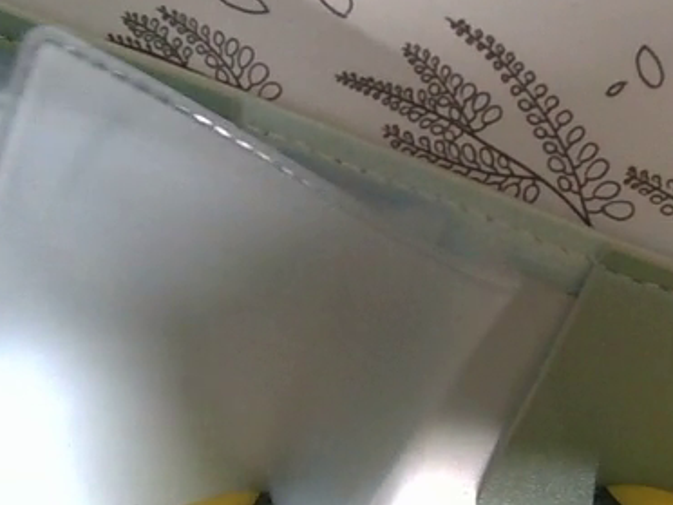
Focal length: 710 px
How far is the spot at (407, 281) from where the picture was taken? 0.084 meters
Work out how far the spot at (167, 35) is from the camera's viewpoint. 0.082 meters
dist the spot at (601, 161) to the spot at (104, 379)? 0.067 meters
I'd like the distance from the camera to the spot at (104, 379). 0.095 meters
